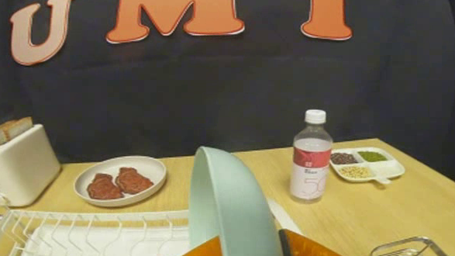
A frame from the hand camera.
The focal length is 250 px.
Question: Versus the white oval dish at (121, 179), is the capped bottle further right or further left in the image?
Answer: Right

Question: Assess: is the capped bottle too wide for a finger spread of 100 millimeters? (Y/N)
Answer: N

